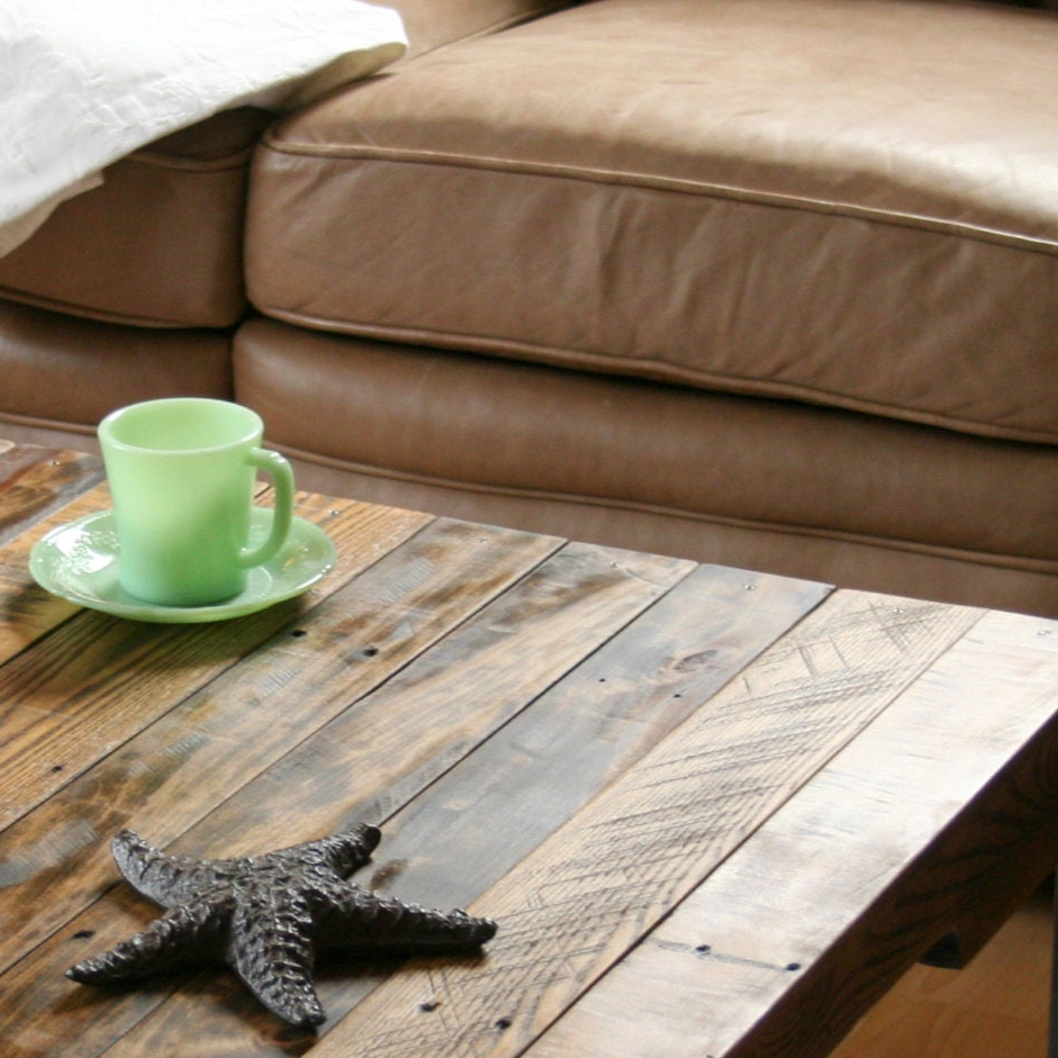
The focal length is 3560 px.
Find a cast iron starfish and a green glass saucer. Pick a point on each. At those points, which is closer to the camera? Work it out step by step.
Cast iron starfish: at (269, 916), depth ≈ 144.6 cm
Green glass saucer: at (99, 586), depth ≈ 177.9 cm
Depths: 144.6 < 177.9
Closer to the camera: cast iron starfish
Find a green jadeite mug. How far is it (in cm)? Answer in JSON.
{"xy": [190, 498], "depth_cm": 174.3}
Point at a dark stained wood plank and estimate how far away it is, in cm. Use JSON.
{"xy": [139, 798], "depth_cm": 159.9}
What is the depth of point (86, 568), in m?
1.799
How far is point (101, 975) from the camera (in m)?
1.453
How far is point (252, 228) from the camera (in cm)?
243.4
